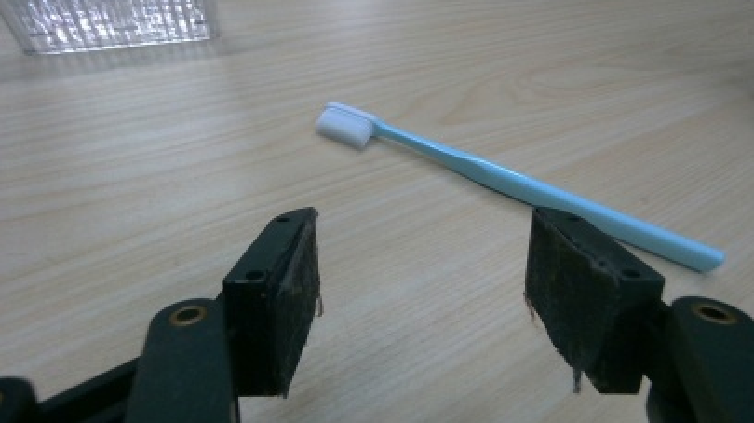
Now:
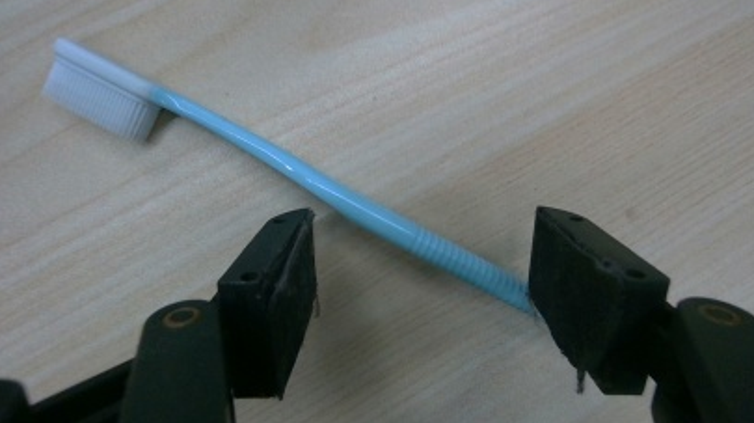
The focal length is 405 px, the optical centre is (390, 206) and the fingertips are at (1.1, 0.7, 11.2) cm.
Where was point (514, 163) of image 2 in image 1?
[563, 174]
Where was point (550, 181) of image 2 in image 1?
[587, 183]
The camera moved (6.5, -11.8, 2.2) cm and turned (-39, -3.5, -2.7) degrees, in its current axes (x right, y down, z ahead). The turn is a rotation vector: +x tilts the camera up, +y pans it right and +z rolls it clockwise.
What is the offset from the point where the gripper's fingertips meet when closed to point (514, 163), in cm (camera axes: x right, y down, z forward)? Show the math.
Match in image 1: (563, 174)
Lens distortion: small
Corrected for the turn = (563, 174) rotated by (39, 3.5, 2.7) degrees = (676, -172)
Shift in y = -172 - 163 = -335 px
Pixels from centre = -172 - 206 = -378 px
Depth = (focal length * move down - pixels from centre * move ahead) / shift = (405 * (-11.8) - (-378) * 2.2) / (-335) = (-4779 - (-831.6)) / (-335) = -3947.4 / (-335) = 11.8 cm
Right of the camera = (x - centre x) * depth / focal length = (514 - 390) * 11.8 / 405 = 3.6 cm
Down from the camera = (y - centre y) * depth / focal length = (163 - 206) * 11.8 / 405 = -1.3 cm
Offset = (right, down, depth) - fingertips = (3.6, -1.3, 11.8) - (1.1, 0.7, 11.2) = (2.5, -2.0, 0.6) cm
Between the fingers? maybe
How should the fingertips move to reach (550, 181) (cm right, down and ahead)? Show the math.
Match in image 1: (587, 183)
Lens distortion: small
Corrected for the turn = (587, 183) rotated by (39, 3.5, 2.7) degrees = (704, -154)
Shift in y = -154 - 181 = -335 px
Pixels from centre = -154 - 206 = -360 px
Depth = (focal length * move down - pixels from centre * move ahead) / shift = (405 * (-11.8) - (-360) * 2.2) / (-335) = (-4779 - (-792)) / (-335) = -3987 / (-335) = 11.9 cm
Right of the camera = (x - centre x) * depth / focal length = (550 - 390) * 11.9 / 405 = 4.7 cm
Down from the camera = (y - centre y) * depth / focal length = (181 - 206) * 11.9 / 405 = -0.7 cm
Offset = (right, down, depth) - fingertips = (4.7, -0.7, 11.9) - (1.1, 0.7, 11.2) = (3.6, -1.4, 0.7) cm
Between the fingers? maybe
